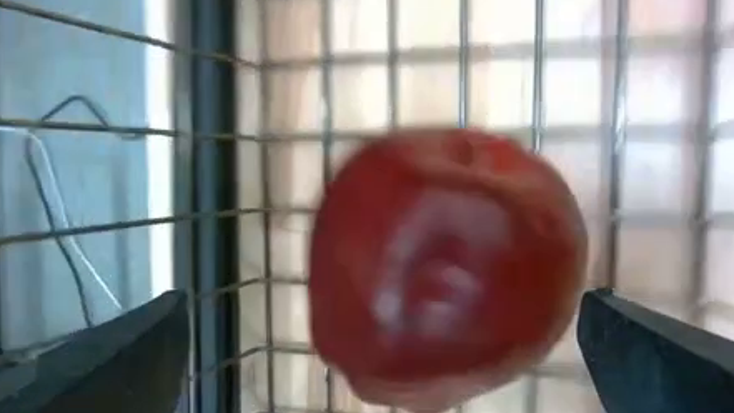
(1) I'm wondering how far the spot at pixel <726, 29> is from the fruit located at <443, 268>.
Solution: 0.128 m
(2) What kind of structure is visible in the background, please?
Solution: A metal wire grid
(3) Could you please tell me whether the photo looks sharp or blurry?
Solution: The photo looks rather blurry, with soft edges throughout.
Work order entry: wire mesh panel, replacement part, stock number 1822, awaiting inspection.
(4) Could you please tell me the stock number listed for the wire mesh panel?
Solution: Stock number 1822
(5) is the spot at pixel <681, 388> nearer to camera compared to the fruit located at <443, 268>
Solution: Yes
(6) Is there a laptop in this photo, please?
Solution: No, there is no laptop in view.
